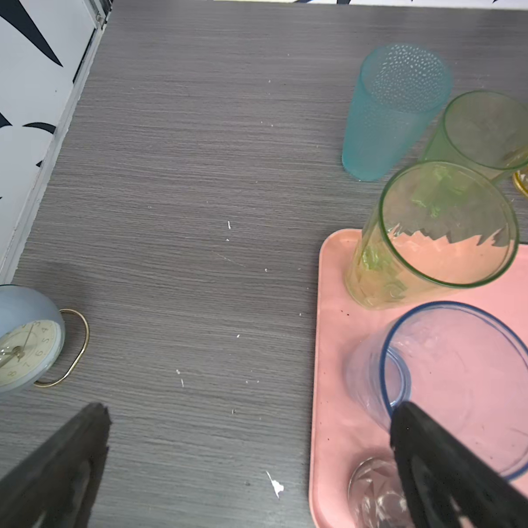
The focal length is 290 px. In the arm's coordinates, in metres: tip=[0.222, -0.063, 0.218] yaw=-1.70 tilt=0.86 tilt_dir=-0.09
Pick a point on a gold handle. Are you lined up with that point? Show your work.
Gold handle: pixel (56, 382)
Going straight down, the gripper lands at: (254, 398)
Error right in the picture: about -0.203 m
Error up in the picture: about 0.015 m
Picture right, in the arm's axes = (cos(yaw), sin(yaw)) = (cos(-1.70), sin(-1.70)) = (-0.129, -0.992)
Picture up, in the arm's axes = (-sin(yaw), cos(yaw)) = (0.992, -0.129)
Move = error right * picture right + error up * picture up = -0.203 * (-0.129, -0.992) + 0.015 * (0.992, -0.129) = (0.041, 0.199) m
New position = tip + move = (0.222, -0.063) + (0.041, 0.199) = (0.263, 0.136) m
Distance to move = sqrt(0.041^2 + 0.199^2) = 0.203 m
Lined up (within 0.02 m)? 0.203 >= 0.02, so no
